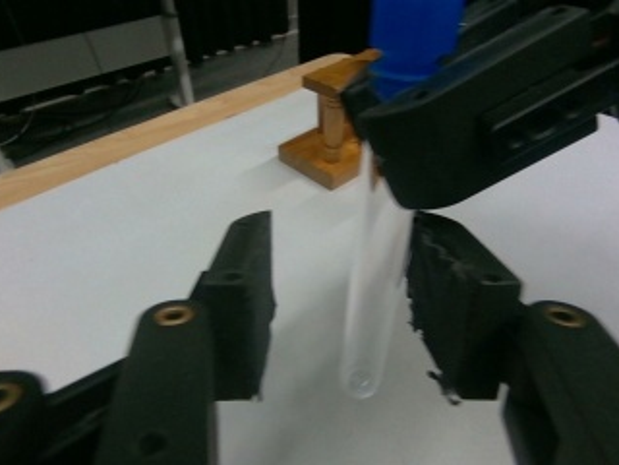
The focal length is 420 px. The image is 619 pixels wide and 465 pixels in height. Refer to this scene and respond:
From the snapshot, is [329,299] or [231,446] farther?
[329,299]

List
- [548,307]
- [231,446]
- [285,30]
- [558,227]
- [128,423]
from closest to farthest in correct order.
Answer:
1. [128,423]
2. [548,307]
3. [231,446]
4. [558,227]
5. [285,30]

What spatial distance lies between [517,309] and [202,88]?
2.212 metres

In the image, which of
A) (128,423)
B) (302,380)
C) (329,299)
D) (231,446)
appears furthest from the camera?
(329,299)

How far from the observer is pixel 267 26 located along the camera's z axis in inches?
97.56

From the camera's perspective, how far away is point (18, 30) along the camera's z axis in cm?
150.0

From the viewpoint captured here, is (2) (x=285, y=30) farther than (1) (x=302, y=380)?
Yes

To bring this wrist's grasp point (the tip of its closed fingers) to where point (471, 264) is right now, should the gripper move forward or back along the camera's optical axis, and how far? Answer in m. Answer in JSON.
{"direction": "back", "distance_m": 0.036}

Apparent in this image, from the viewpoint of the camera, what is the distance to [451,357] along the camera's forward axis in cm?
8.0

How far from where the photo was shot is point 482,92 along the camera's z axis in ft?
0.243

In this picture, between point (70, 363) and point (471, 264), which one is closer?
point (471, 264)

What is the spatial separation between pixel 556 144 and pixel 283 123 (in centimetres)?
37.6

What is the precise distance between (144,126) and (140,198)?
0.556 feet

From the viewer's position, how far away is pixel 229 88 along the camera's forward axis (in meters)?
2.062

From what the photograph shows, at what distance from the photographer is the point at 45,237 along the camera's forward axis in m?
0.303

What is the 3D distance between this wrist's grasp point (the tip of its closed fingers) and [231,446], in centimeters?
13.1

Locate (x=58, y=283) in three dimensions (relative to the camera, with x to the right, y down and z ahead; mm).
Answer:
(-163, 33, 269)

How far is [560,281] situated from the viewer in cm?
26.9

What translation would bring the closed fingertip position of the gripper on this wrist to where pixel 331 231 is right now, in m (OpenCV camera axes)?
(0.007, -0.008, 0.194)

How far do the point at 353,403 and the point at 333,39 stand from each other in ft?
4.601

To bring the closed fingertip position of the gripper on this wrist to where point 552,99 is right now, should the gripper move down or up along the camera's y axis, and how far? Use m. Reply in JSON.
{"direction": "up", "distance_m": 0.030}

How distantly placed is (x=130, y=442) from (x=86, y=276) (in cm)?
25.9

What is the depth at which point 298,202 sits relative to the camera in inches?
13.06

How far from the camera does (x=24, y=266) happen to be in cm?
28.1

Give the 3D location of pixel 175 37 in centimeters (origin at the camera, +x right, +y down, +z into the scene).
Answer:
(-52.5, -76.1, 162.5)

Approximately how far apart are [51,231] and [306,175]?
0.664 feet

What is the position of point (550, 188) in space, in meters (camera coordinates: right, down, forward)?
(0.197, -0.036, 0.344)
